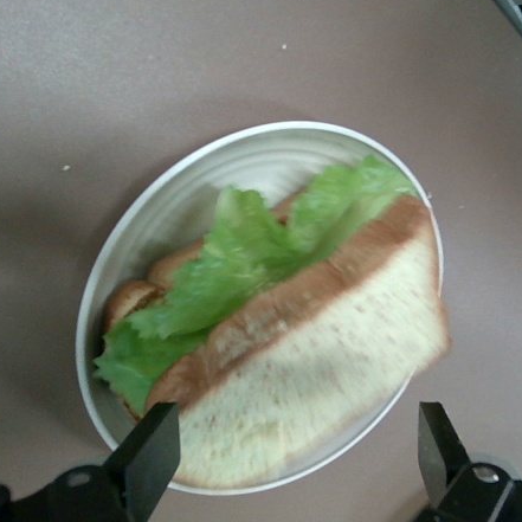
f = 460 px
Would the tool's pointing direction hit within 20 millimeters of the sandwich? Answer yes or no.
=> No
Would the tool's pointing direction hit within 50 millimeters of the plate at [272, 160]? Answer yes or no.
=> No
Would the tool's pointing direction hit within 30 millimeters of the lettuce at [251, 252]? Answer yes or no.
=> No
Approach-axis distance from fingertips to the lettuce at [251, 252], please. Give it in mm. Tell me briefly.
=> Roughly 33 millimeters.
Would a 30 millimeters advance of the TCP along its approach vector fall short of the plate? Answer yes or no.
=> Yes
what's the forward distance to the sandwich from the fingertips along the gripper's pointing direction
Give it in mm. Tell me briefly.
=> Still 18 millimeters.
